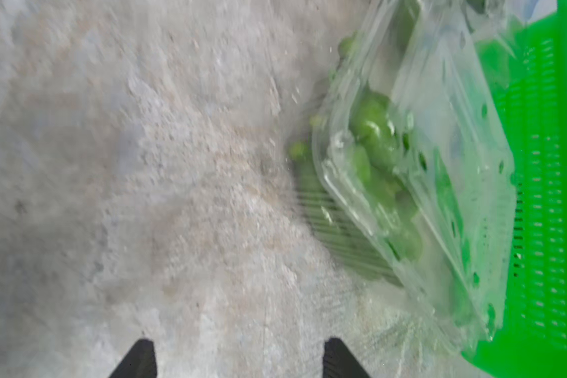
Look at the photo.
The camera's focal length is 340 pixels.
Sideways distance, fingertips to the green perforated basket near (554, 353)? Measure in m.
right: 0.236 meters
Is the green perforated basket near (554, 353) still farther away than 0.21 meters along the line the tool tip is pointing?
no
